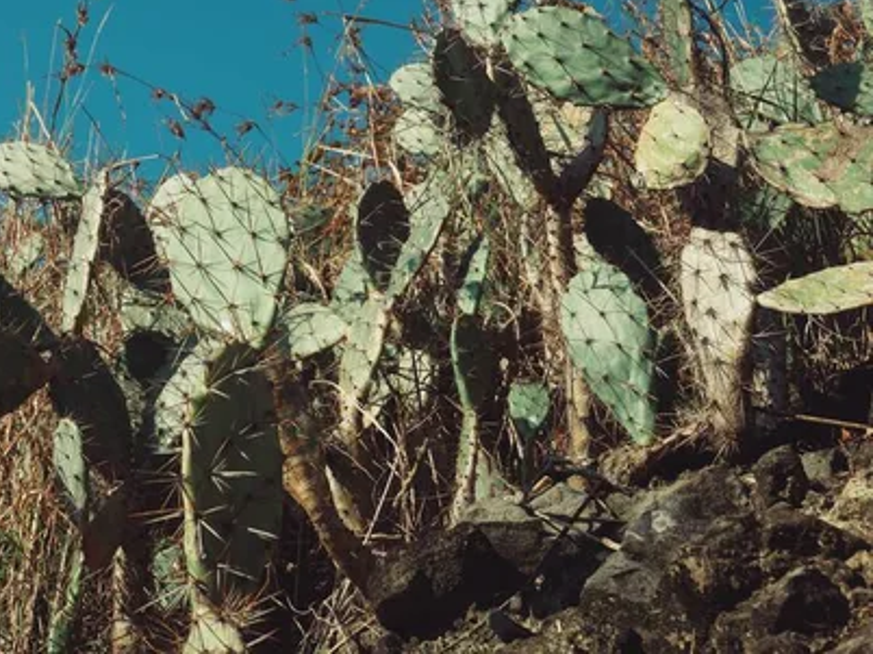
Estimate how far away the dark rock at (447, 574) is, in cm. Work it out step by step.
Endpoints: (374, 615), (496, 548)
Physical size ~ 22.6 cm
Size in the image = sqrt((496 - 374)**2 + (615 - 548)**2) = 139 px
Focal length ~ 1870 px
Depth = focal length * physical size / size in the image = 1870 * 22.6 / 139 = 304.0 cm
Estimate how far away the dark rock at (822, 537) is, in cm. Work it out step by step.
Endpoints: (761, 544), (872, 544)
Physical size ~ 16.3 cm
Size in the image = 872 - 761 = 111 px
Depth = focal length * physical size / size in the image = 1870 * 16.3 / 111 = 274.6 cm
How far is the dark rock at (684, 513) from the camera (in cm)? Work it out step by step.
Endpoints: (621, 548), (740, 478)
Physical size ~ 21.5 cm
Size in the image = sqrt((740 - 621)**2 + (548 - 478)**2) = 138 px
Depth = focal length * physical size / size in the image = 1870 * 21.5 / 138 = 291.3 cm
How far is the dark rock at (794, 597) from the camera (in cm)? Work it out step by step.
Endpoints: (751, 608), (849, 608)
Physical size ~ 13.5 cm
Size in the image = 849 - 751 = 98 px
Depth = focal length * physical size / size in the image = 1870 * 13.5 / 98 = 257.6 cm
